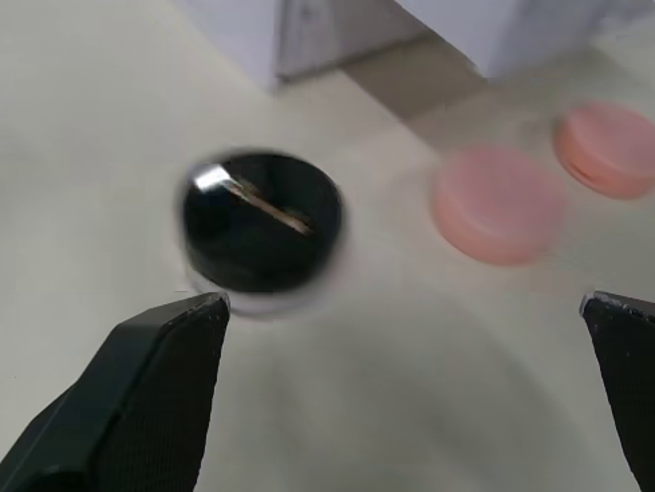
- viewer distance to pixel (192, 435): 7.9 cm.
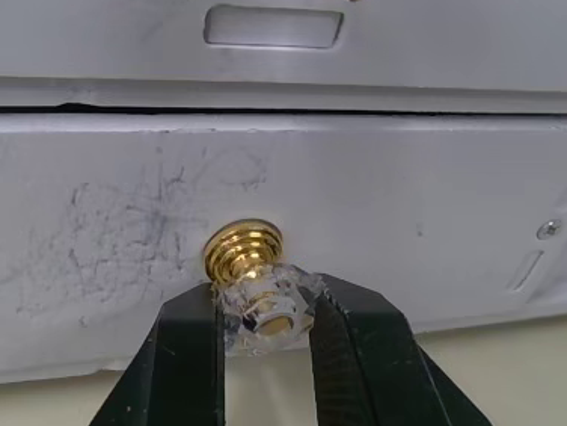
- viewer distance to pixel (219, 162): 8.7 cm.
